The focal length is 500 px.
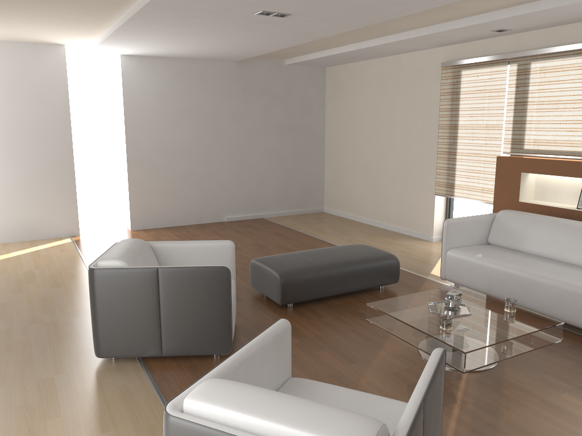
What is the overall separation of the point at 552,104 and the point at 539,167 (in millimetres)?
643

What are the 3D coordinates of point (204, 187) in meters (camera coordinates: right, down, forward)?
(-1.35, -0.49, 7.93)

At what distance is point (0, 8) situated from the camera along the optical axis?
4572mm

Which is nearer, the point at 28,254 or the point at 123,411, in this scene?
the point at 123,411

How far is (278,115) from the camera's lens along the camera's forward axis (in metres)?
8.35

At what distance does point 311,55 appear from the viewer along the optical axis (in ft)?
24.7

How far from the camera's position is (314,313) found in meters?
4.21

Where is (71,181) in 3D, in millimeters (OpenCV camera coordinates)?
(-3038, -499, 6971)

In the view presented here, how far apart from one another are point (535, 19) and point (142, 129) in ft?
17.0

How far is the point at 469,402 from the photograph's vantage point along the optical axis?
2859 millimetres

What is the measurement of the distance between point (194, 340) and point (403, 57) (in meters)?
5.21

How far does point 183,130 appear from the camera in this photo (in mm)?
7619

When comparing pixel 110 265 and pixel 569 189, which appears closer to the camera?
pixel 110 265

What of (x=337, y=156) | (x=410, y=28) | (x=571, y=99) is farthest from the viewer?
(x=337, y=156)

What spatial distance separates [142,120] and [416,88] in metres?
3.89

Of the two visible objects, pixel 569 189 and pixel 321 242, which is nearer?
pixel 569 189

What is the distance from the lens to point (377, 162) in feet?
25.1

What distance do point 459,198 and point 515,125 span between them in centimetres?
115

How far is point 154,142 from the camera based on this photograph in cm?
744

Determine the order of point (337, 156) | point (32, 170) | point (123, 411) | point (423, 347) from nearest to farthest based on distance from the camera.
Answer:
1. point (123, 411)
2. point (423, 347)
3. point (32, 170)
4. point (337, 156)

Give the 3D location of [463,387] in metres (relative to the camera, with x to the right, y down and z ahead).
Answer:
(1.04, 1.02, 3.02)

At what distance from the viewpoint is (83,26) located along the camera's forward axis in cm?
543

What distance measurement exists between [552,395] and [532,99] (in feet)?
11.3
